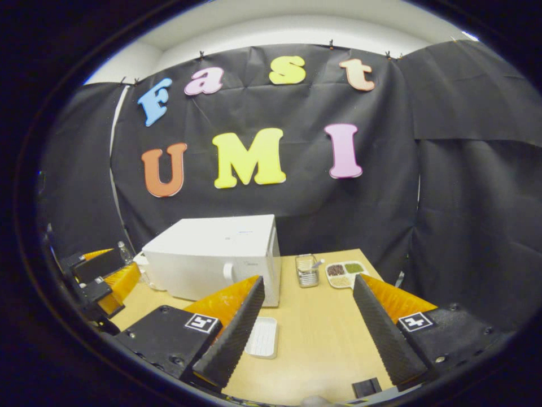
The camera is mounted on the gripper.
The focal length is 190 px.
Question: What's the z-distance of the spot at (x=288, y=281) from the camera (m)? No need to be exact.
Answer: 0.65 m

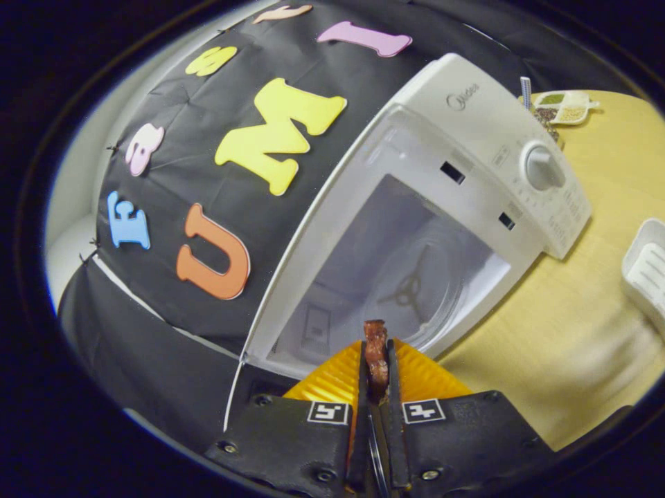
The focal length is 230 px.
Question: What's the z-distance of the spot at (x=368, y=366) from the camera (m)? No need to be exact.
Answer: 0.10 m

